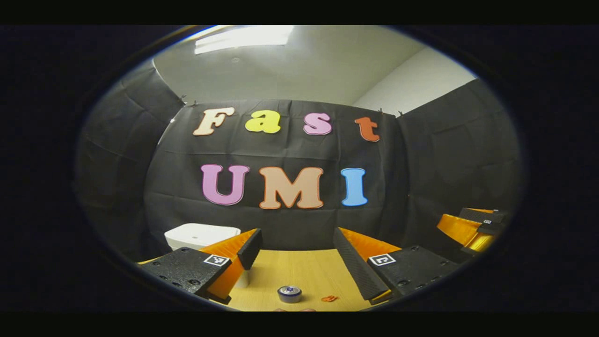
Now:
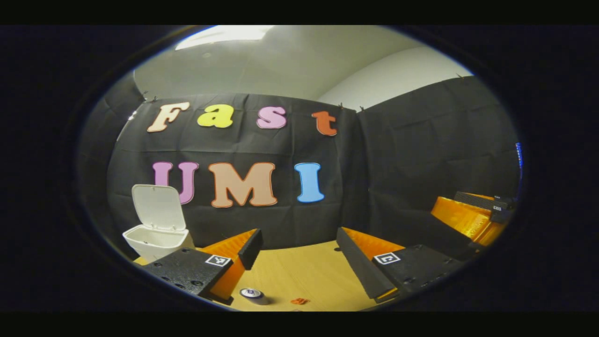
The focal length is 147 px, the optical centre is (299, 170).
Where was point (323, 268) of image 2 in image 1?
hidden
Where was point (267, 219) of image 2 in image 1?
[312, 221]
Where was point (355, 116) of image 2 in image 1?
[395, 121]
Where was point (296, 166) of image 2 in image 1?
[343, 171]
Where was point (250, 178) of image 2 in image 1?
[299, 181]
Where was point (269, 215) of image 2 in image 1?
[314, 217]
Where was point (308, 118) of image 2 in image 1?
[351, 124]
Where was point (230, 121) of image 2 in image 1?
[278, 127]
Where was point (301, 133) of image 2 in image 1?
[346, 139]
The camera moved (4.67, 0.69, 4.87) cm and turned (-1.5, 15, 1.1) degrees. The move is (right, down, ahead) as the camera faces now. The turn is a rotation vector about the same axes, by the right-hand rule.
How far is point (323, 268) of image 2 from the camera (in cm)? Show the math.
In image 1: hidden, so can't triangulate
Depth ≈ 51.5 cm
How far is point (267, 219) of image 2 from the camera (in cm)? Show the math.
In image 1: (312, 221)
Lens distortion: too large to triangulate
Depth ≈ 73.6 cm
